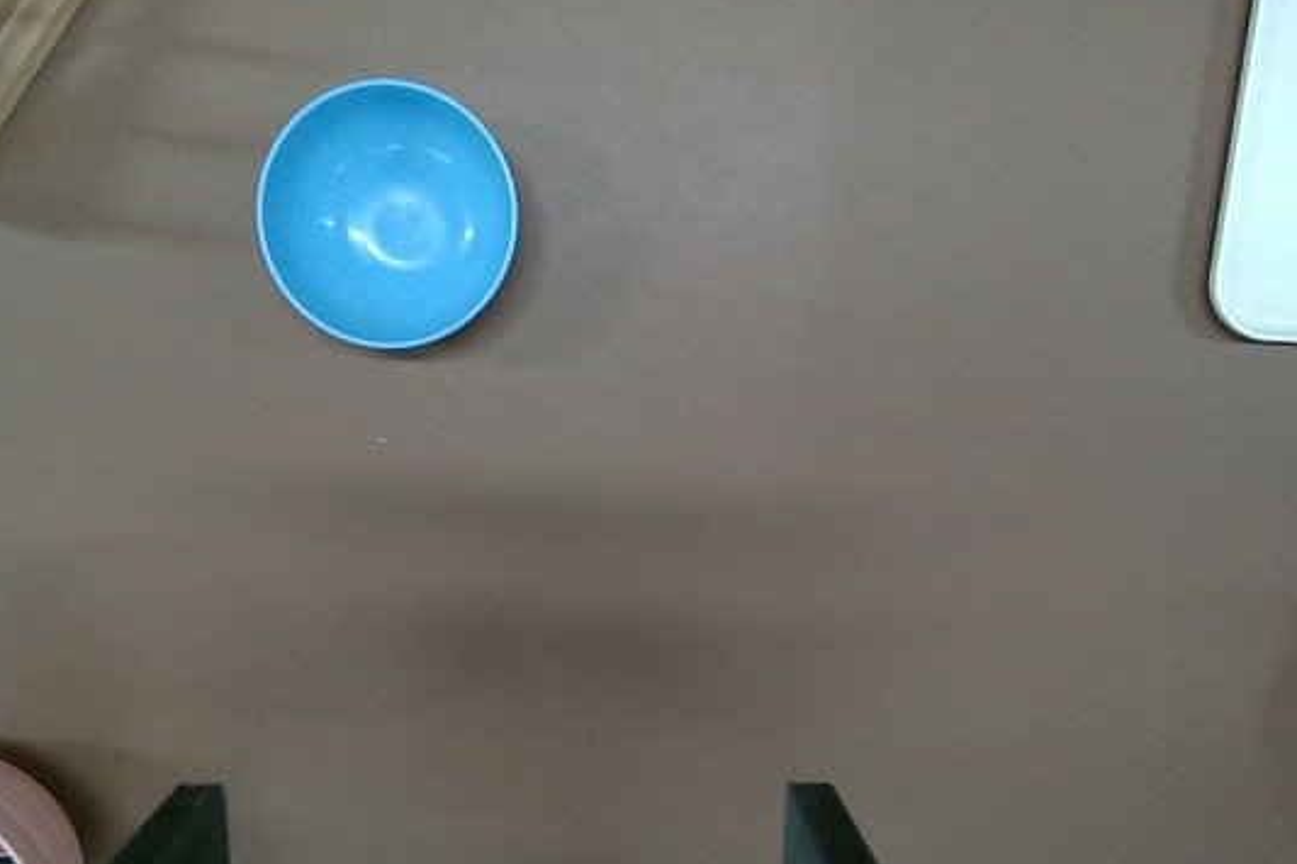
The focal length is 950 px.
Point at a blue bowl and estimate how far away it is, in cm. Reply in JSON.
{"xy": [385, 186], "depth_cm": 51.7}
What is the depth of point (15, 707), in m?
0.590
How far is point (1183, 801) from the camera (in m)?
0.568
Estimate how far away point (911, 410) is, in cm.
53.8
